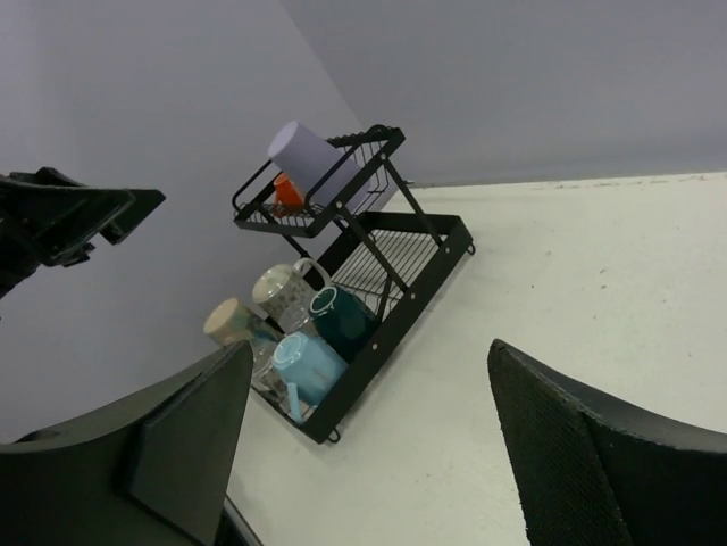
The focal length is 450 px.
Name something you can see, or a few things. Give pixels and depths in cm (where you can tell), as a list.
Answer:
- teal mug [348,319]: 61.5 cm
- cream mug [234,322]: 70.0 cm
- small orange cup [286,190]
- light blue mug [306,364]: 58.2 cm

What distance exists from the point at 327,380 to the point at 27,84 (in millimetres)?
616

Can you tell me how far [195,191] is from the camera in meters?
0.808

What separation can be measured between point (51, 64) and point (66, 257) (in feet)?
1.556

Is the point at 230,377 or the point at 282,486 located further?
the point at 282,486

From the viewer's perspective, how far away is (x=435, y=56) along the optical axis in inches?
29.02

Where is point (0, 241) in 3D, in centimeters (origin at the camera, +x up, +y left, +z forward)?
(3.3, 32.0, 38.0)

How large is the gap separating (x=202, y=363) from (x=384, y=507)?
0.474m

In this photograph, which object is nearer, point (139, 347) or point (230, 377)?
point (230, 377)

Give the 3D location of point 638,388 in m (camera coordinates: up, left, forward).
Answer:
(-0.107, -0.265, 0.439)

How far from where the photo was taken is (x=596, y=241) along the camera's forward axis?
0.597m

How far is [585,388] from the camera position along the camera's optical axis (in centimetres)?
9.6

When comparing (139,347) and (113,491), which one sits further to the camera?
(139,347)

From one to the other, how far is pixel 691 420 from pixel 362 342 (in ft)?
1.252

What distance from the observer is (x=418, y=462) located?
528 millimetres

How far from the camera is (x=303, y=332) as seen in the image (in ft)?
2.192

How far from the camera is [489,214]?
30.67 inches

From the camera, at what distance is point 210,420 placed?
106 mm
